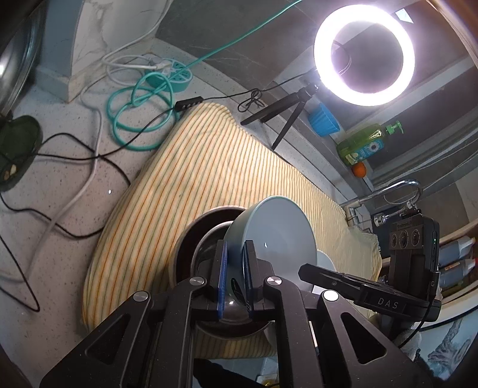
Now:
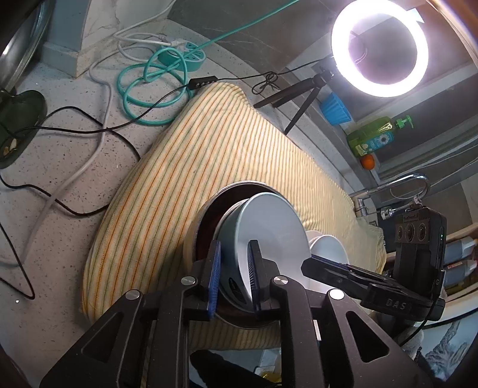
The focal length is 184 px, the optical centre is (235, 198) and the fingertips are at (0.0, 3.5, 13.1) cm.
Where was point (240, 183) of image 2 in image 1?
[220, 208]
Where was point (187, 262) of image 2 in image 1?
[171, 281]
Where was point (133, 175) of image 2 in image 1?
[124, 200]
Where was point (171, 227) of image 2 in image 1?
[159, 248]
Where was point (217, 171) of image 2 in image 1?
[202, 193]
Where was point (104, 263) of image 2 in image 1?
[101, 280]
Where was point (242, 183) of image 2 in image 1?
[222, 208]
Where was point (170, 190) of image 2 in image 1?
[158, 214]
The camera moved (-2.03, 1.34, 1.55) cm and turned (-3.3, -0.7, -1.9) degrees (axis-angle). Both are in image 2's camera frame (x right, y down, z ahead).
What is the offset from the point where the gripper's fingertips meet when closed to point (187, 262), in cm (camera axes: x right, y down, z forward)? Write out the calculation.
Same point in image 1: (171, 281)
Lens distortion: too large to triangulate
Depth by eye ≈ 13.2 cm
Right of the camera ≈ -3.7 cm
Down from the camera ≈ 4.9 cm
From the fingertips = (right, down, depth) − fingertips = (-3.7, 4.9, 13.2) − (0.0, 3.5, 13.1) = (-3.7, 1.4, 0.1) cm
If I closed now, would that point be between the fingertips? maybe
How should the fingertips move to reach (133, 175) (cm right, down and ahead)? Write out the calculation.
Same point in image 1: (124, 200)
Lens distortion: too large to triangulate
Depth by eye ≈ 18.5 cm
Right of the camera ≈ -11.7 cm
Down from the camera ≈ -2.6 cm
From the fingertips = (right, down, depth) − fingertips = (-11.7, -2.6, 18.5) − (0.0, 3.5, 13.1) = (-11.7, -6.1, 5.4) cm
If I closed now, would that point be between the fingertips? no
